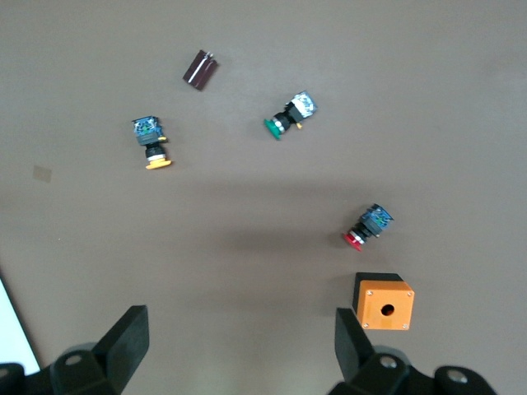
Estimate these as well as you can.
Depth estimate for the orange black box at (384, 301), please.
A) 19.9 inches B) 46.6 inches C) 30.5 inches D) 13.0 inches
A)
